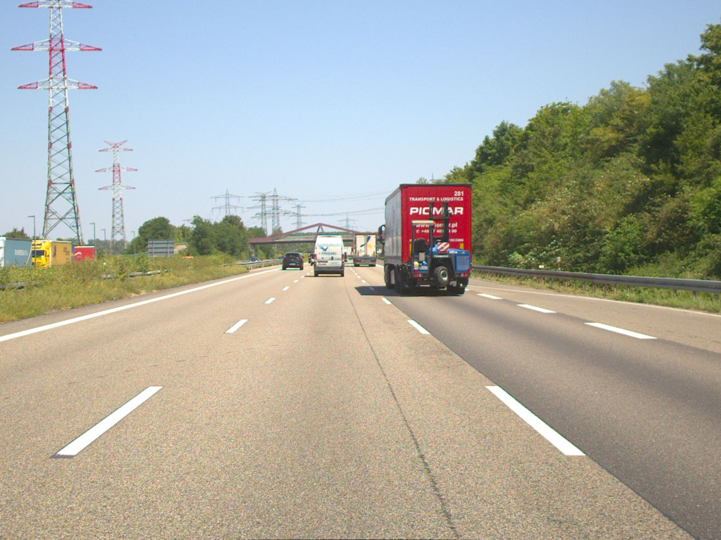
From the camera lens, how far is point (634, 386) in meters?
17.4

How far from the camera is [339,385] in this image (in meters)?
17.6

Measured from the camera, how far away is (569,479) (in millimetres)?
10301

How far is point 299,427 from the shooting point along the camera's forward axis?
43.8 ft

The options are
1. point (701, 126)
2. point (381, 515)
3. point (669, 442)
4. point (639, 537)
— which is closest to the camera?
point (639, 537)

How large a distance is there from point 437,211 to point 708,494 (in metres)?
45.1

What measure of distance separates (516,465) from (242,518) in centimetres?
288

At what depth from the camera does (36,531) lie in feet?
27.5

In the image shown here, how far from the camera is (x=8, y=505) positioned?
30.3 feet

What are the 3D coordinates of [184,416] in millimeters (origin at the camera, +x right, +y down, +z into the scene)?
(-1623, 1341, 14190)

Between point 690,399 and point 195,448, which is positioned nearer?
point 195,448

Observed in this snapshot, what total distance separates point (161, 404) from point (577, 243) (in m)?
64.4

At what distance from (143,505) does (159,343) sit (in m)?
16.4

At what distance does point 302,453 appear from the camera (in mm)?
11632

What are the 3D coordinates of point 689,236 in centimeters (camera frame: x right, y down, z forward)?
(1256, -126, 5912)

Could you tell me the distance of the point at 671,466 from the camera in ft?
36.1

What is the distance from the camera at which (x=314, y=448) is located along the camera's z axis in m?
12.0

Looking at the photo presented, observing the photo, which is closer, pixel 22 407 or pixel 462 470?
pixel 462 470

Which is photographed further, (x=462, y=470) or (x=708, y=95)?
(x=708, y=95)

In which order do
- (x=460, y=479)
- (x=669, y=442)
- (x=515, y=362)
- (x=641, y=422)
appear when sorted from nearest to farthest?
(x=460, y=479), (x=669, y=442), (x=641, y=422), (x=515, y=362)

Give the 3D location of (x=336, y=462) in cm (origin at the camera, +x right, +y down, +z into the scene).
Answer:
(-18, 140, 1134)

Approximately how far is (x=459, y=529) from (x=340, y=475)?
2.04 meters

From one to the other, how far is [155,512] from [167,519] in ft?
0.76
